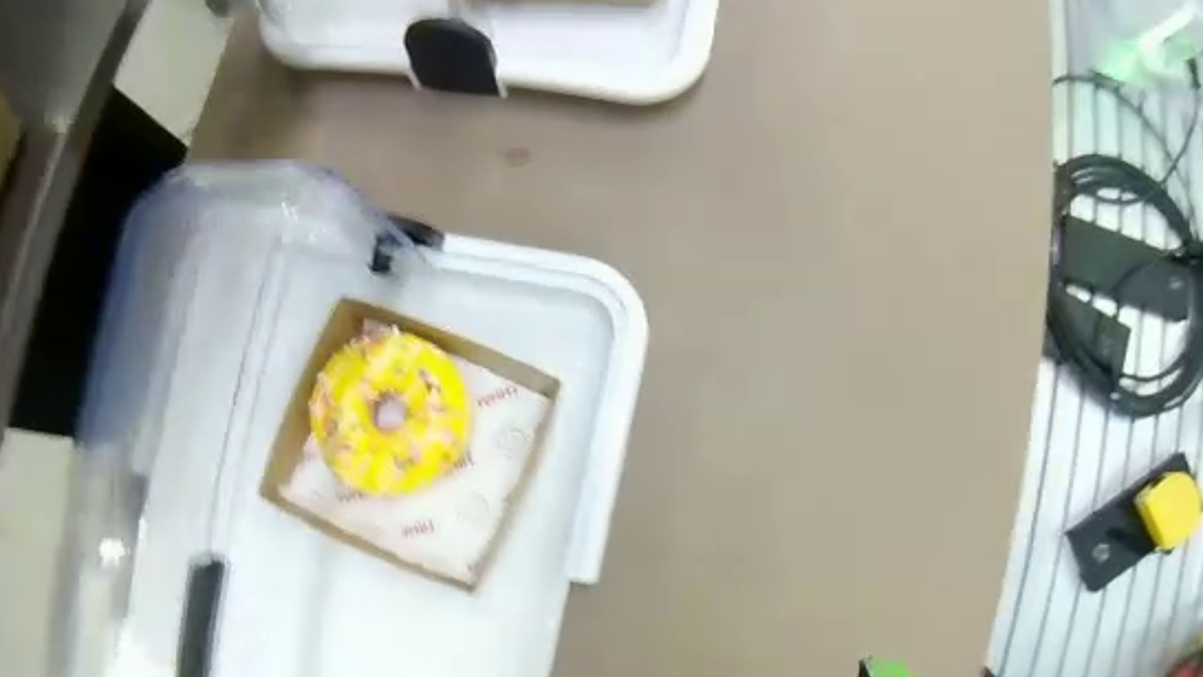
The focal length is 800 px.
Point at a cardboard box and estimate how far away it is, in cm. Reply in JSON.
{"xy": [351, 314], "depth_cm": 44.5}
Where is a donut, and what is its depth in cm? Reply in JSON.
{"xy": [391, 406], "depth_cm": 43.8}
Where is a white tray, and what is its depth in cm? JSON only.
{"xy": [239, 259], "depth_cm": 28.1}
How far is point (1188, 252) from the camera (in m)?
0.581
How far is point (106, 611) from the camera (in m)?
0.277
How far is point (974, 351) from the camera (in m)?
0.463
